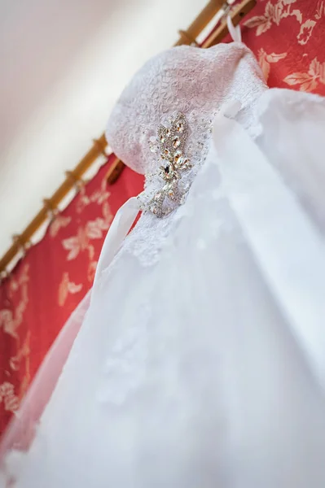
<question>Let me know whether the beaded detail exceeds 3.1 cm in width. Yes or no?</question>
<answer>Yes.</answer>
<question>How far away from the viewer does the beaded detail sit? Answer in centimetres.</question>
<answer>Close to 114.8 cm.</answer>
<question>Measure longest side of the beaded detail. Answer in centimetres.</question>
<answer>It comes to about 18.0 cm.</answer>
